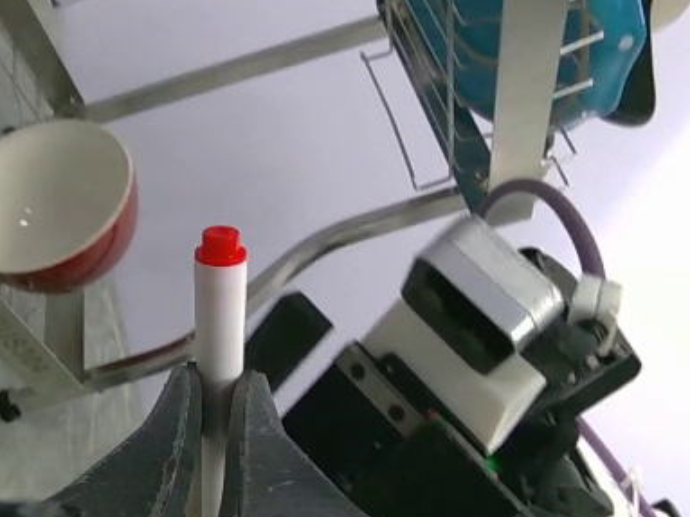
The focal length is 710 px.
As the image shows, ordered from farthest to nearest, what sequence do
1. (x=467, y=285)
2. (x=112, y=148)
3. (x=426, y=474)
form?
(x=112, y=148), (x=426, y=474), (x=467, y=285)

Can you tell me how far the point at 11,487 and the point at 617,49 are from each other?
17.50 inches

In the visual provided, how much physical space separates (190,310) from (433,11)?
523 millimetres

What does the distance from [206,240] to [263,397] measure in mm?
29

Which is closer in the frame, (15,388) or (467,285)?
(467,285)

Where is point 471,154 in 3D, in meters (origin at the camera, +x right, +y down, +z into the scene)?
(0.078, -0.065, 0.463)

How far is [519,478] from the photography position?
33.8cm

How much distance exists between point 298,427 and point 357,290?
0.58 m

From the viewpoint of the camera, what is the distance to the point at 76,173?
431 mm

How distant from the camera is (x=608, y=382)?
31.6cm

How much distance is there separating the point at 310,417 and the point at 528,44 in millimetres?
196

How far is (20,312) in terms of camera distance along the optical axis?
522mm

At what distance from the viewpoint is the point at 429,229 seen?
85.7cm

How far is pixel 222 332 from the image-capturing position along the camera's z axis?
127mm

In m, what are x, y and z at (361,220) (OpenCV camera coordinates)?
(0.010, -0.025, 0.486)

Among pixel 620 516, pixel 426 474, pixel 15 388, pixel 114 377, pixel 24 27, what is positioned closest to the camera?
pixel 426 474

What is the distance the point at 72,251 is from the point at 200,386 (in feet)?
0.91

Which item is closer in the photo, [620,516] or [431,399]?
[431,399]

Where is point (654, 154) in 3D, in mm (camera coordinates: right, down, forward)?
(358, -120, 879)

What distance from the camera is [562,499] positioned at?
347mm

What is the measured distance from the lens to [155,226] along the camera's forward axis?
86.0 cm

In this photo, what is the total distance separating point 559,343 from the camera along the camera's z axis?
221 millimetres

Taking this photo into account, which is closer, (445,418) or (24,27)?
(445,418)
